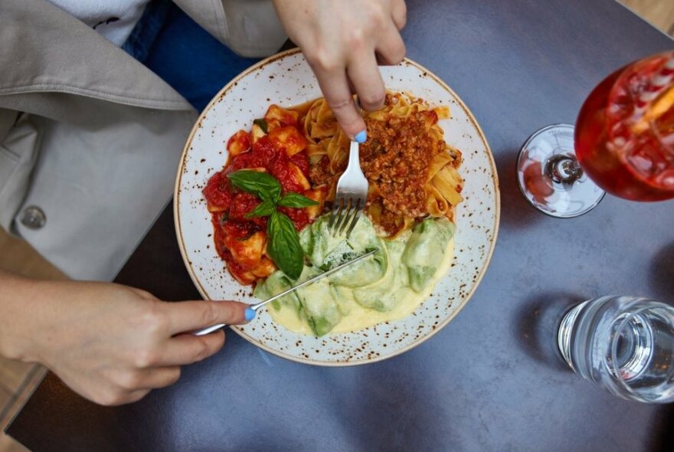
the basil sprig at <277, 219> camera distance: 23 inches.
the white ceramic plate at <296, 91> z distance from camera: 25 inches.
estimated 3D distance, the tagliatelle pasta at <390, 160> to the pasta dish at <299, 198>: 3 inches.
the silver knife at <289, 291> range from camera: 23 inches.
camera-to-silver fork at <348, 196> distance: 23 inches.
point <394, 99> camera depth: 24 inches.
